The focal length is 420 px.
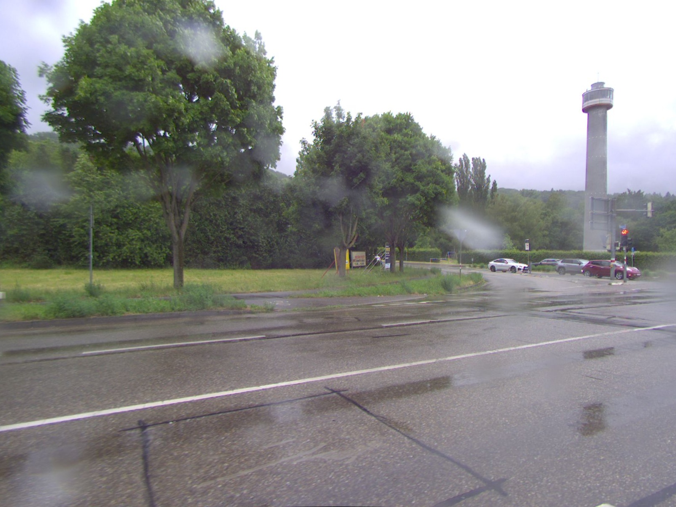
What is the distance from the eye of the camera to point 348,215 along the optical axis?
22300 millimetres

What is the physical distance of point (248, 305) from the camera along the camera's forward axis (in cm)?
1192

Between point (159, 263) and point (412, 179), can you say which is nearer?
point (412, 179)

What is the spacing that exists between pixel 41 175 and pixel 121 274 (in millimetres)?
17242

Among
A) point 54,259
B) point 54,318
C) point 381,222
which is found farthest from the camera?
point 54,259

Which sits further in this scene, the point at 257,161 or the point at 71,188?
the point at 71,188

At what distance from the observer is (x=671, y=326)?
8.95 m

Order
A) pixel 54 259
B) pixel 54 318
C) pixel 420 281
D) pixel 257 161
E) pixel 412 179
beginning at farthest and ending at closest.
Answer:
pixel 54 259
pixel 412 179
pixel 420 281
pixel 257 161
pixel 54 318

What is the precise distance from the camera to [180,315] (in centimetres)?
1052

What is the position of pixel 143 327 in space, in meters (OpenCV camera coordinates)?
(-4.84, 1.77, 10.38)

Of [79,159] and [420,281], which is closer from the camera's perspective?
[420,281]

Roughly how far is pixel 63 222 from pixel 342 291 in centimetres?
3376

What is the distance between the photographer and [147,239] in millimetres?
40699

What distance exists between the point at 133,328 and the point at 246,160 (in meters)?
8.52

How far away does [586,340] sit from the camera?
7.27m

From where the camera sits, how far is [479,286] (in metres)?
27.2

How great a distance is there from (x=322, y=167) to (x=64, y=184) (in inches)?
1309

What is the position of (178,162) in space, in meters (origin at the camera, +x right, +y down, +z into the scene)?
(-5.20, -2.86, 13.67)

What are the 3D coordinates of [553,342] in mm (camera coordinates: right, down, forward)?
(3767, 1490, 7251)

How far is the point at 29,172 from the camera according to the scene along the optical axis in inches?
1537

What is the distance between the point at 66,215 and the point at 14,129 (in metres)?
29.7

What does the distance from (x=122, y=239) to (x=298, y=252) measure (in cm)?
1864

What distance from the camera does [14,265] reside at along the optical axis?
118 feet
